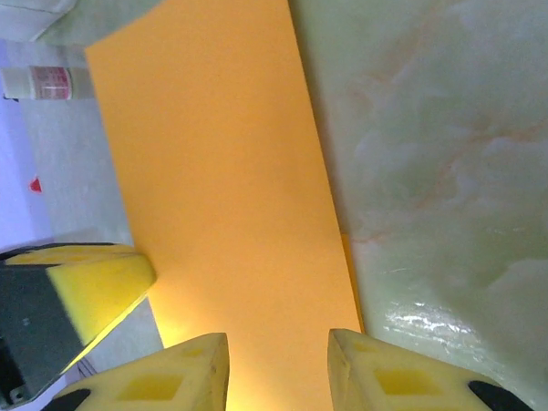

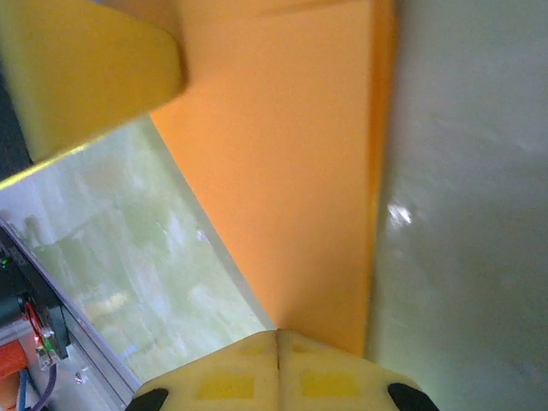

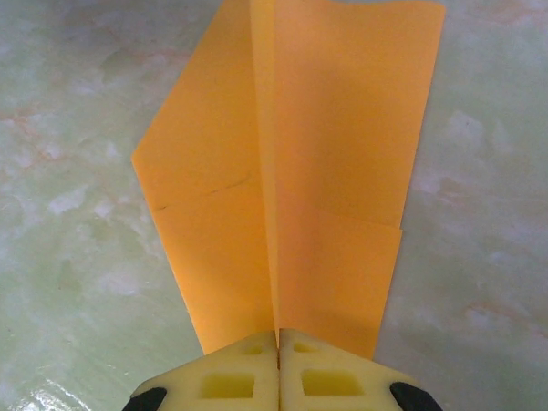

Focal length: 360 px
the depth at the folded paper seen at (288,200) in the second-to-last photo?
~0.077 metres
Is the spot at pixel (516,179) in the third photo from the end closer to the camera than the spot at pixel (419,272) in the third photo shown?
yes
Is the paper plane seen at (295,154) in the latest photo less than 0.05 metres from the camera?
no
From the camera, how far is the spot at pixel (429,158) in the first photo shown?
~0.092 metres
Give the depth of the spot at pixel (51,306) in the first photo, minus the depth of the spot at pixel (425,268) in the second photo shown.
0.078 metres
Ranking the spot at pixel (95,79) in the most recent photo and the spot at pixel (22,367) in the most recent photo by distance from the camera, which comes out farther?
the spot at pixel (95,79) in the most recent photo
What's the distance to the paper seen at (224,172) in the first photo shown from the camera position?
~0.137 metres
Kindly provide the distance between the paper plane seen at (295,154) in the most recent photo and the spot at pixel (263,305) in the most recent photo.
~0.053 metres
